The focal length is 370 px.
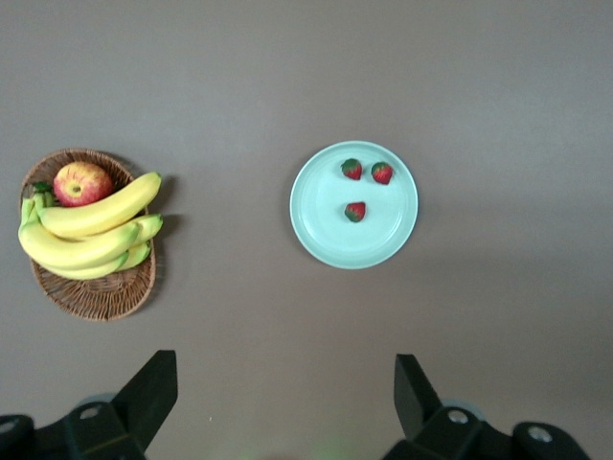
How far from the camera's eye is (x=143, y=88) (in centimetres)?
57.4

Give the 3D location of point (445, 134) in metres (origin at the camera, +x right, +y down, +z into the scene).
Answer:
(0.215, -0.157, 0.583)

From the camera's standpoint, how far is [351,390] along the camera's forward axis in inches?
26.24

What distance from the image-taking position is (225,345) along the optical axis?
0.65 meters

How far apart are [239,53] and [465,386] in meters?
0.68

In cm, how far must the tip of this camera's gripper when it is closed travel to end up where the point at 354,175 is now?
44.3

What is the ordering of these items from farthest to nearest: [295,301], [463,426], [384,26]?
[295,301] → [384,26] → [463,426]

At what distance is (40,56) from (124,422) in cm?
66.7

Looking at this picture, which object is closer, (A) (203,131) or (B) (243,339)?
(A) (203,131)

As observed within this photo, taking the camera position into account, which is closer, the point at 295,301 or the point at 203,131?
the point at 203,131

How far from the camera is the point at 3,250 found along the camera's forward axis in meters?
0.62

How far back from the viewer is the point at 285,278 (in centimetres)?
63.0

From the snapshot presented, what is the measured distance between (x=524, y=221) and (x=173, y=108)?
59.4 cm

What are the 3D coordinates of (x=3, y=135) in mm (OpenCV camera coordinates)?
(-489, -158, 589)

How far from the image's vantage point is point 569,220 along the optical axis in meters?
0.60

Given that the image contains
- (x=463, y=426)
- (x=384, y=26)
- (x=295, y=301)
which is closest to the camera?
(x=463, y=426)

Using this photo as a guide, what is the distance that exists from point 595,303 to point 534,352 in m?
0.13

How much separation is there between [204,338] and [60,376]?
27.8 centimetres

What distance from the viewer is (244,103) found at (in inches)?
22.75

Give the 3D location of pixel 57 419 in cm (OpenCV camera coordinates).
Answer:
(-46.8, 34.5, 68.5)

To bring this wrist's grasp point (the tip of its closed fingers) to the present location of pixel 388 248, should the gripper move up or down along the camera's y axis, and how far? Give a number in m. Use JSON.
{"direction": "up", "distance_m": 0.039}

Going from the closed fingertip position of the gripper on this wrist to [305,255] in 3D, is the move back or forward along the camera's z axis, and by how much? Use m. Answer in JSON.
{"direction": "forward", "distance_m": 0.458}

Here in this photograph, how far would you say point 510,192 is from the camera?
23.56 inches

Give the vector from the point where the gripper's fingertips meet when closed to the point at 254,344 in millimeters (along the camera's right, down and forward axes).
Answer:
(-87, 132, 489)

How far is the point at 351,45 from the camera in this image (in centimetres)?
56.0

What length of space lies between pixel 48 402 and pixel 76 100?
0.54 m

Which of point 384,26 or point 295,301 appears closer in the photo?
point 384,26
